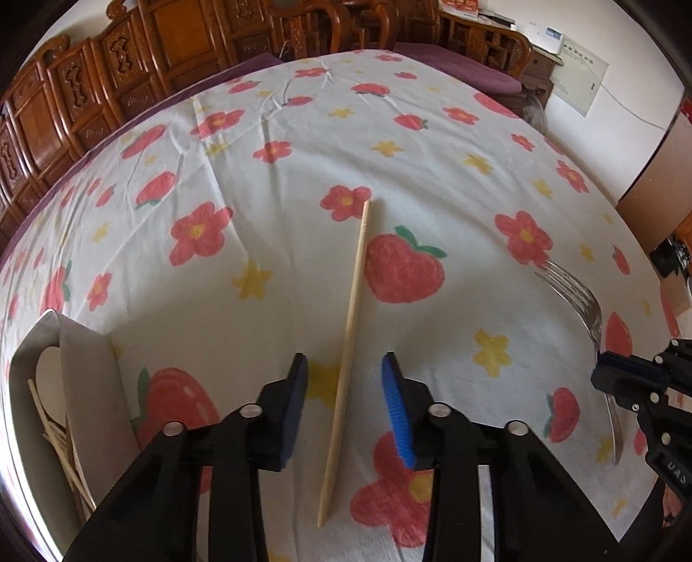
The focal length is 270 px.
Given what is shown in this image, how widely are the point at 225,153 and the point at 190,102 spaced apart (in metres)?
0.237

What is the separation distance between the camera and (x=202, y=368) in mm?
130

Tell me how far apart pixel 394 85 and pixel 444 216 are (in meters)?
0.253

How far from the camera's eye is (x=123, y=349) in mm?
132

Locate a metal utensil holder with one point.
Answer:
[82,381]

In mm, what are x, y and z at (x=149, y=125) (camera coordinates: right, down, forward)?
(-315, -271, 273)

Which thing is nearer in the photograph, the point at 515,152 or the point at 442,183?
the point at 442,183

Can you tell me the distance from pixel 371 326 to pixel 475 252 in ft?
0.284

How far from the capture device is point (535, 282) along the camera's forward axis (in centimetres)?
14.9

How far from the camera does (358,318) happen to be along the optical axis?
141mm

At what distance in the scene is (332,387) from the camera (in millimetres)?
126

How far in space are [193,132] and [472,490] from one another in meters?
0.374

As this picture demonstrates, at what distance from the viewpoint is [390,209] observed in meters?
0.173

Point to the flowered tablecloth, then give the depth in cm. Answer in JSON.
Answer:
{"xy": [433, 173], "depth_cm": 19.0}

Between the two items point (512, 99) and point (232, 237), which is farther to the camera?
point (512, 99)

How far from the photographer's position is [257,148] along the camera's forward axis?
0.209 m

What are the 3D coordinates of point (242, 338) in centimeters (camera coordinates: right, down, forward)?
(-5.6, 2.4, 13.7)

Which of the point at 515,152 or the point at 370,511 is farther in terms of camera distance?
the point at 515,152

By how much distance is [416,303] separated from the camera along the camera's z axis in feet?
0.474

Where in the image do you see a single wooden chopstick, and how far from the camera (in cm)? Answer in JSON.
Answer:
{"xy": [348, 346], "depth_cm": 13.3}
